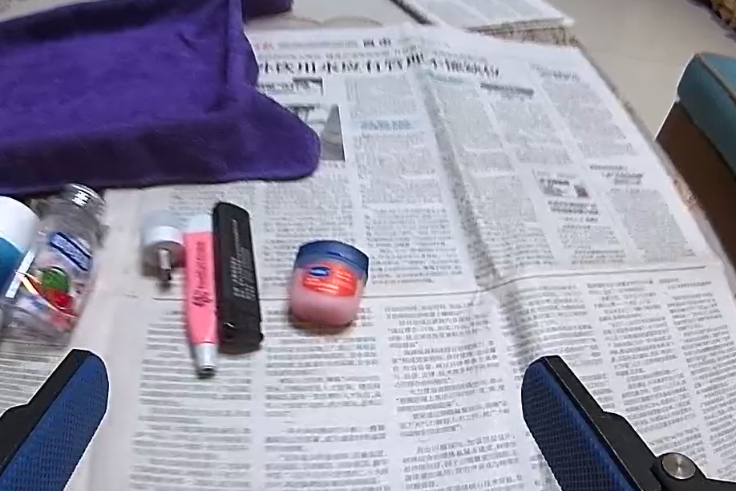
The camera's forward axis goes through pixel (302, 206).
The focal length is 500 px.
Query: If the camera's axes are x right, y down, z forward, what are the coordinates of the pink tube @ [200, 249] relative to the camera, in cm?
Result: [-5.8, 1.7, 24.7]
Query: With the camera at the origin and axes x right, y down, z forward, what are the coordinates of the pink jar in cm?
Result: [0.7, 2.8, 22.8]
